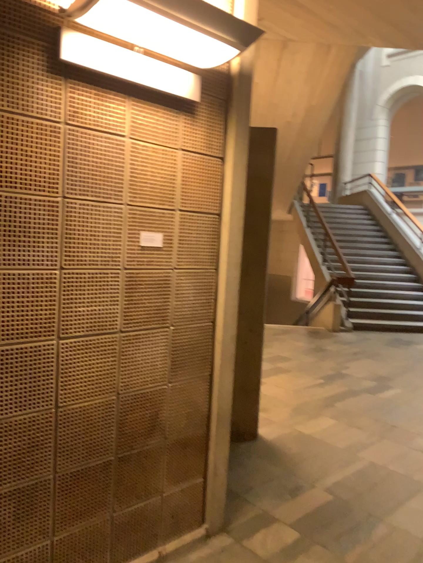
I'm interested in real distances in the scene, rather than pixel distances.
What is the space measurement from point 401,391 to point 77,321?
4.04 metres

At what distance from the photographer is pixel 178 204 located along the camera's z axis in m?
1.98

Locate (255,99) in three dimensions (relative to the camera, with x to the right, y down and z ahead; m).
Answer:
(0.44, -1.85, 4.79)

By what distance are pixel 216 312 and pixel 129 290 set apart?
0.49 meters

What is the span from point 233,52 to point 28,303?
3.80 ft

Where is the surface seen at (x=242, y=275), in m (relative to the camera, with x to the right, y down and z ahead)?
(0.21, -0.03, 3.26)

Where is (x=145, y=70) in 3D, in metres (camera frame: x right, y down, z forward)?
(-0.25, -0.78, 1.75)

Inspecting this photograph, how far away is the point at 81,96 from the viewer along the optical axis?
5.41 ft

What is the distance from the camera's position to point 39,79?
1549 mm

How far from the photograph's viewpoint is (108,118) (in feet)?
5.66

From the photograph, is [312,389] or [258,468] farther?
[312,389]

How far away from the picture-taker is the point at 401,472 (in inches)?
122

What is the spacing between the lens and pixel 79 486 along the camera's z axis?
1803 millimetres

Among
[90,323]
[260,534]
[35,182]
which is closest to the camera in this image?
[35,182]

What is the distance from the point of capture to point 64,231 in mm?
1651

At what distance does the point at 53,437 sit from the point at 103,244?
2.41 ft

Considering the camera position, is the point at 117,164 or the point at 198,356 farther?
the point at 198,356

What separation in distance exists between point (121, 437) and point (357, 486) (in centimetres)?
170

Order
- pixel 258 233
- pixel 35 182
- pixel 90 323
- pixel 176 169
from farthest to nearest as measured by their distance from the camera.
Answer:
pixel 258 233
pixel 176 169
pixel 90 323
pixel 35 182

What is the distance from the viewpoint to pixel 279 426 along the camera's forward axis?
373 centimetres

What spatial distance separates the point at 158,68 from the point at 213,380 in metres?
1.37

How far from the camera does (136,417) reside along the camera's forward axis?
1954 mm
